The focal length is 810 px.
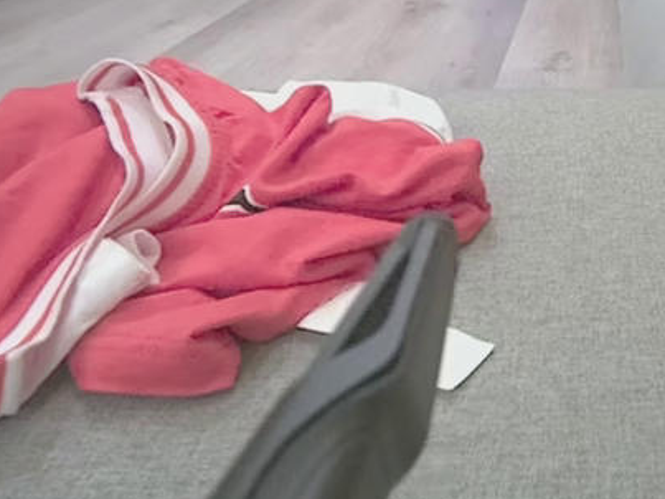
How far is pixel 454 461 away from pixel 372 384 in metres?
0.161

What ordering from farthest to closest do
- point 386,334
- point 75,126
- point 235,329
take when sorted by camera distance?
1. point 75,126
2. point 235,329
3. point 386,334

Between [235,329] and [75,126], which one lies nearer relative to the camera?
[235,329]

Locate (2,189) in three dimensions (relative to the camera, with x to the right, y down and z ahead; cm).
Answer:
(-11.0, -2.2, 33.0)

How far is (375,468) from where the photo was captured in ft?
0.268

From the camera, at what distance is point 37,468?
0.876 feet

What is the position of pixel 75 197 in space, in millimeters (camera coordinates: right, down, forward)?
(-87, -20, 328)

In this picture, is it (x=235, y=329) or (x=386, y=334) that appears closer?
(x=386, y=334)

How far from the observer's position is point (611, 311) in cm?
26.8

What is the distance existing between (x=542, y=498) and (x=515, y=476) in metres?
0.011

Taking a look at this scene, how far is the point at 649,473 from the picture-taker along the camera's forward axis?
21.3 centimetres

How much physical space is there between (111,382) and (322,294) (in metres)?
0.066

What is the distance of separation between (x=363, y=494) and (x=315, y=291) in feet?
0.705

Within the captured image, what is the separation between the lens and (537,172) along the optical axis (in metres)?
0.361

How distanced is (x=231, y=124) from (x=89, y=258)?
0.293 feet

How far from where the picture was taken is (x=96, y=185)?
1.106ft

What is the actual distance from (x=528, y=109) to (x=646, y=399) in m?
0.247

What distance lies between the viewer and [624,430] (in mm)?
226

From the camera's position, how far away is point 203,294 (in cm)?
29.8

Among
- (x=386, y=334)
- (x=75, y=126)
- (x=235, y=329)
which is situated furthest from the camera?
(x=75, y=126)

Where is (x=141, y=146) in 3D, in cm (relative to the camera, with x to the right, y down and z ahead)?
(-6.9, -4.0, 34.3)

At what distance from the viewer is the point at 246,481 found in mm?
74
